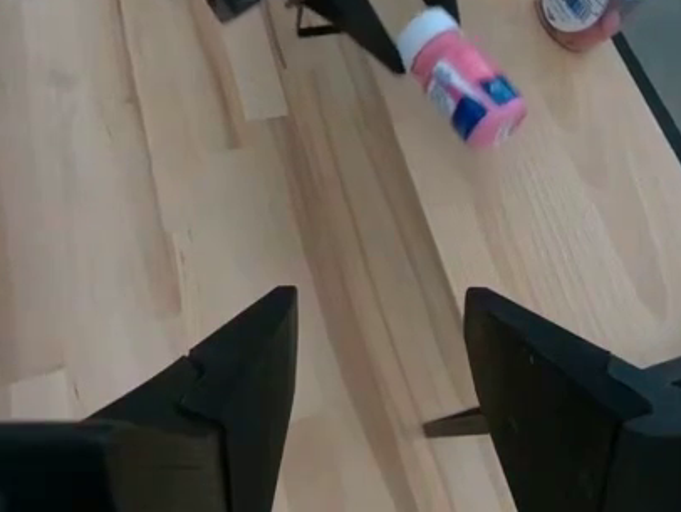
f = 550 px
Q1. Where would you grab the pink bottle near [472, 93], its left or right side, to pull it out toward the nearest side edge of the image?
A1. right

Q2. If the pink bottle near [472, 93] were knocked straight sideways toward the closer of the photo's left and right edges, which edge would it head for, left or right?
A2. right

